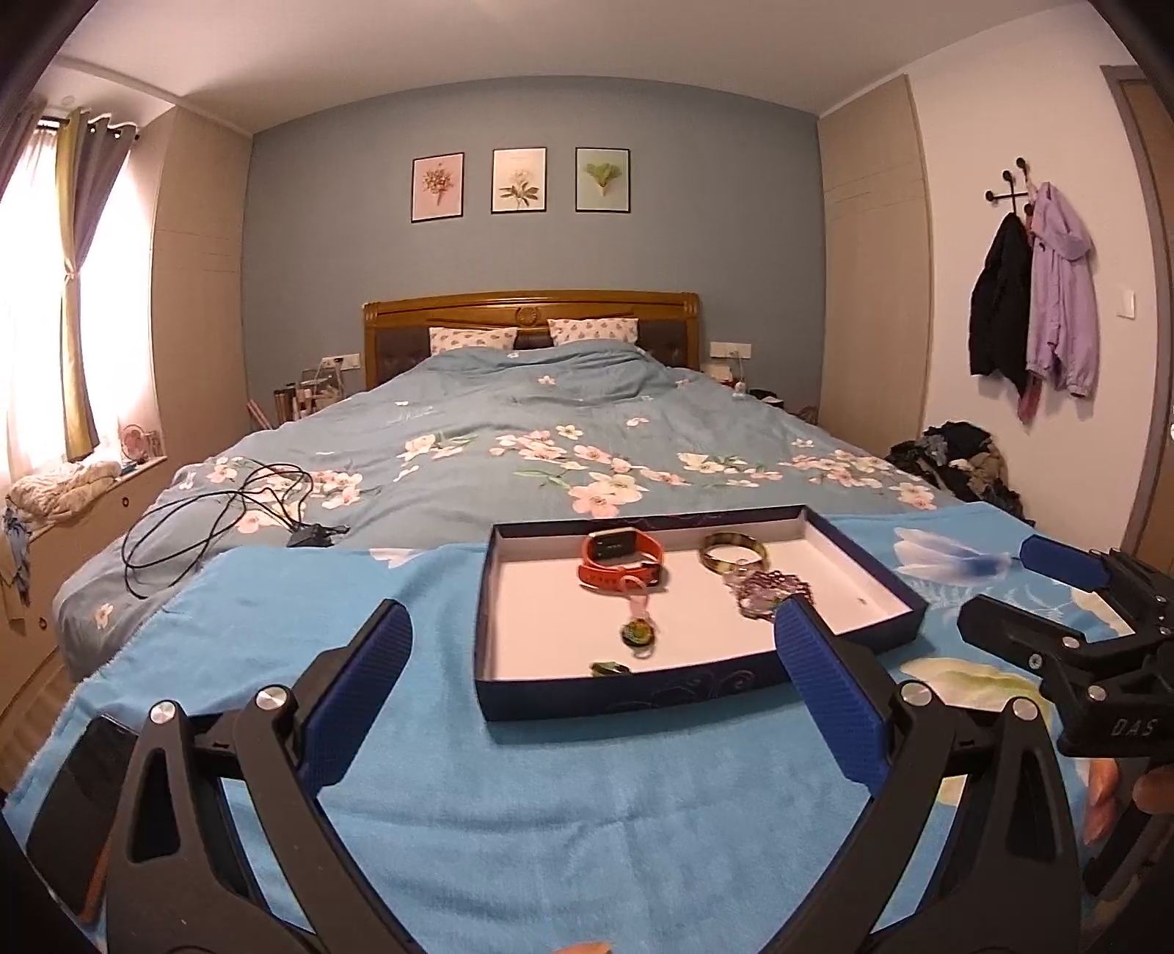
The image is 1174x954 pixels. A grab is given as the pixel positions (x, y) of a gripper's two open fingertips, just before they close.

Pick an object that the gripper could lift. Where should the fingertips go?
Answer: [[616, 647], [656, 624]]

